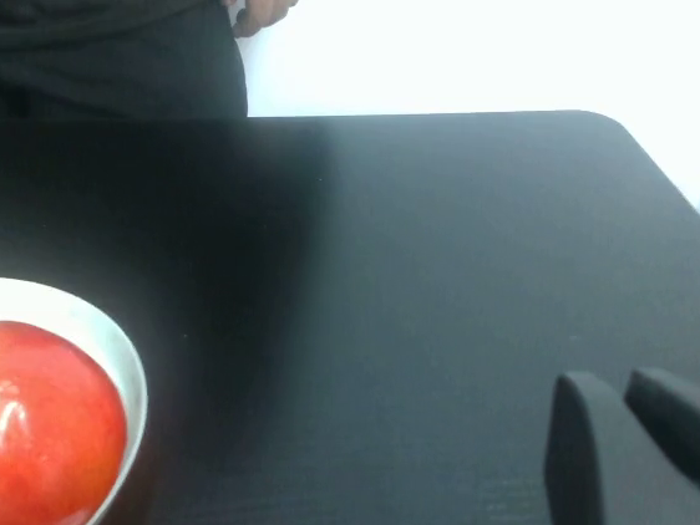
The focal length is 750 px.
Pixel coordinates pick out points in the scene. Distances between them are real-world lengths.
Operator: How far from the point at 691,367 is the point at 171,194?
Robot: That's roughly 323 mm.
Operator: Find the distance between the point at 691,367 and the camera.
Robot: 389 mm or so.
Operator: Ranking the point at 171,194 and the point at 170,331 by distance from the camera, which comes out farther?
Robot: My answer is the point at 171,194.
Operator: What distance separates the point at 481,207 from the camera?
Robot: That's 504 mm.
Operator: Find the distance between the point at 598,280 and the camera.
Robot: Estimated at 445 mm.
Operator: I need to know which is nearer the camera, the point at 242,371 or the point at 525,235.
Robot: The point at 242,371, it seems.
